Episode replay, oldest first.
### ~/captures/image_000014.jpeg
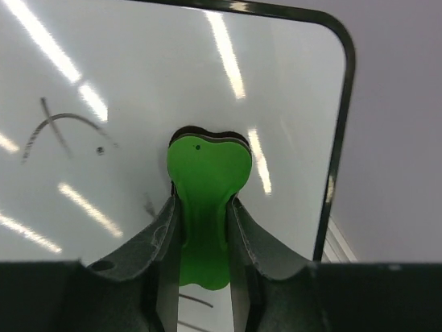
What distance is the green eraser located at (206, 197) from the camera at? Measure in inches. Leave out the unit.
5.4
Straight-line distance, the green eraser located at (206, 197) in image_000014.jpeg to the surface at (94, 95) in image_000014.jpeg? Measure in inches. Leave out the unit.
2.6
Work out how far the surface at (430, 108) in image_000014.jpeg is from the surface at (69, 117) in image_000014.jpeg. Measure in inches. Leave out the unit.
9.8
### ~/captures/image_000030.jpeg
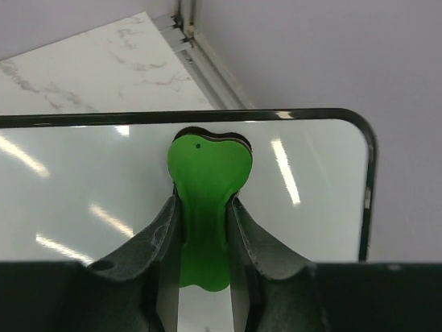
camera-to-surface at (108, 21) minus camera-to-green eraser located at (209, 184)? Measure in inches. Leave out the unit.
11.3
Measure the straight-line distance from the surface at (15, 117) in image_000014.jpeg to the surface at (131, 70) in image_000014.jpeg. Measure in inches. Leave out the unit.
2.1
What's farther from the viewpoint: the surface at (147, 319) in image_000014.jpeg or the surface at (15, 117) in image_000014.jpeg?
surface at (15, 117) in image_000014.jpeg
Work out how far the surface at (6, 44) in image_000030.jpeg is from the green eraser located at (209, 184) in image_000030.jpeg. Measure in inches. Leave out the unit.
14.9
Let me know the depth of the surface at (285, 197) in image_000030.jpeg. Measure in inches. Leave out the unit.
6.4
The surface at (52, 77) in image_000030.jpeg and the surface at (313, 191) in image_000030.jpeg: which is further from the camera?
surface at (52, 77) in image_000030.jpeg
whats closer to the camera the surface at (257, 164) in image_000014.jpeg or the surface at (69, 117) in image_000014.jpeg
surface at (69, 117) in image_000014.jpeg
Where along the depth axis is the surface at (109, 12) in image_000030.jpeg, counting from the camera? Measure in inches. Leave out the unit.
16.2
